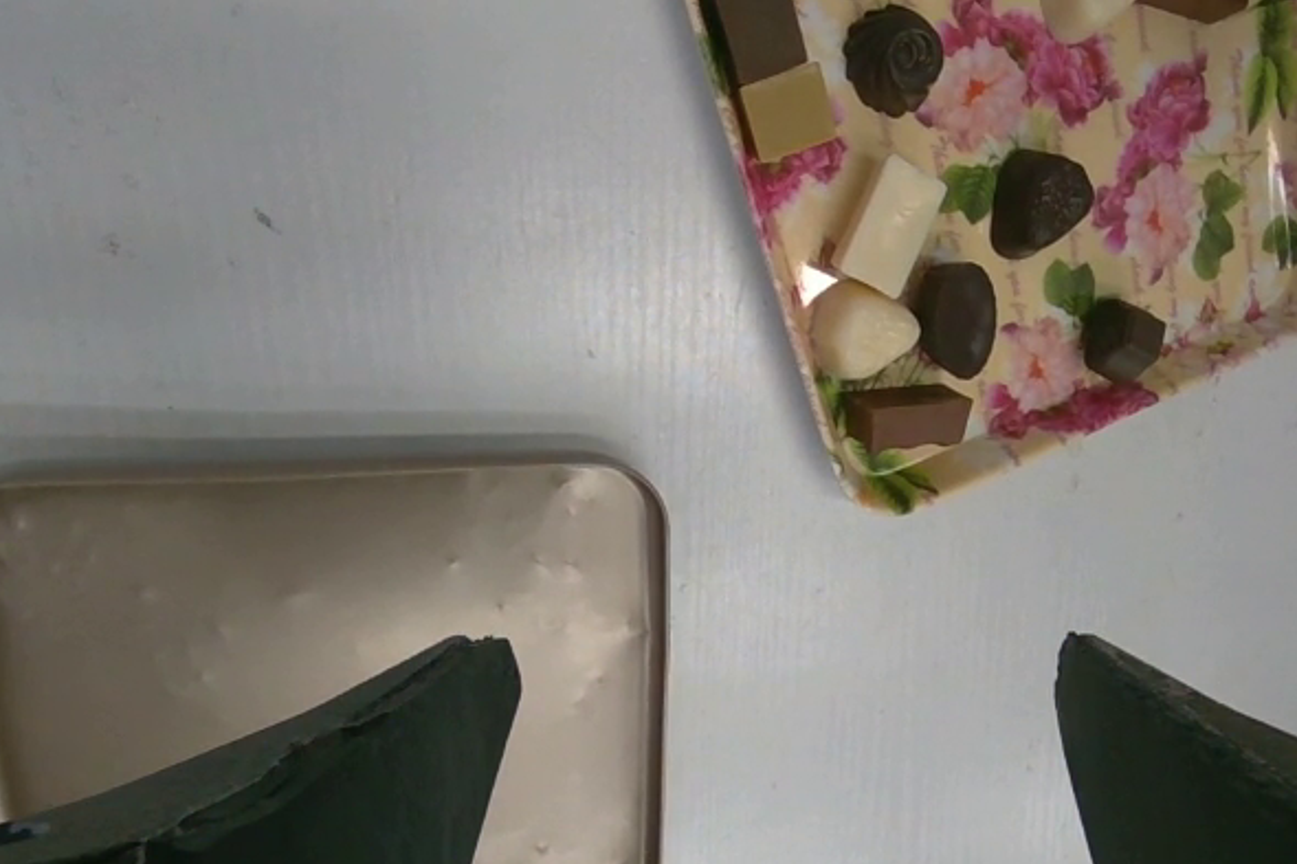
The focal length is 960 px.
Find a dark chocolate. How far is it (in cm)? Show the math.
Position in the image: (957, 306)
Edge pixels: (956, 264), (956, 374)
Size in pixels = 374 − 264 = 110 px
Physical size ≈ 3.3 cm
Distance from the camera = focal length × physical size ÷ size in pixels = 960 × 3.3 ÷ 110 = 28.8 cm
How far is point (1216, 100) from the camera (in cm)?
32.3
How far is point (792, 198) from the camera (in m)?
0.283
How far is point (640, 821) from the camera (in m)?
0.327
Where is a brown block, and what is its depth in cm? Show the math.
Position in the image: (783, 102)
Edge pixels: (745, 129), (828, 99)
Size in pixels = √((828 − 745)² + (129 − 99)²) = 88 px
Physical size ≈ 2.5 cm
Distance from the camera = focal length × physical size ÷ size in pixels = 960 × 2.5 ÷ 88 = 27.3 cm
